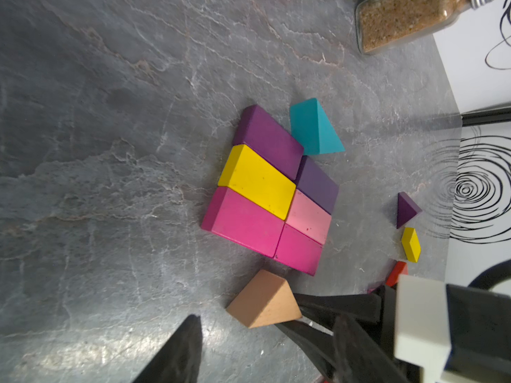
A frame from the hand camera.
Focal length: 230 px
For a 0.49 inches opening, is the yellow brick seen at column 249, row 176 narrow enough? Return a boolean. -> false
